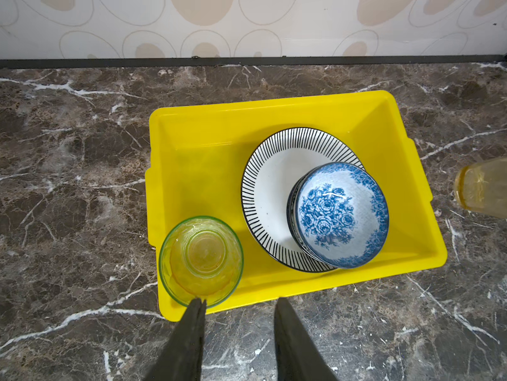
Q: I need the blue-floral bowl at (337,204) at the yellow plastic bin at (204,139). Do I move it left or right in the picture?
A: left
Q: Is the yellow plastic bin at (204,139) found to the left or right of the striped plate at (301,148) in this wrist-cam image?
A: left
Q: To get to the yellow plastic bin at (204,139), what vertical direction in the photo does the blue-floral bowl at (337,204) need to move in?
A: up
